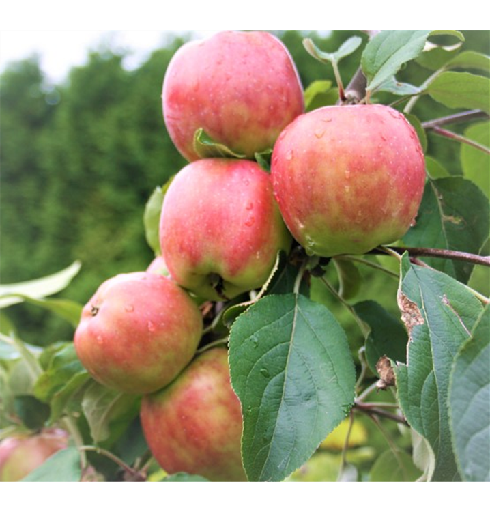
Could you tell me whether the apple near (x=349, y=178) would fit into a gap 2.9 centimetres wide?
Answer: No.
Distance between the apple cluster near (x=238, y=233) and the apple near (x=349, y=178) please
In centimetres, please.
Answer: I get 6.5 centimetres.
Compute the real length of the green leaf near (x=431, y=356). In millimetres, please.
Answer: I'd say 92 millimetres.
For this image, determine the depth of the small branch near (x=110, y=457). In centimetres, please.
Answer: I'd say 59.5 centimetres.
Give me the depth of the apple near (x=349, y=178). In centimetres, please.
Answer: About 46.0 centimetres from the camera.
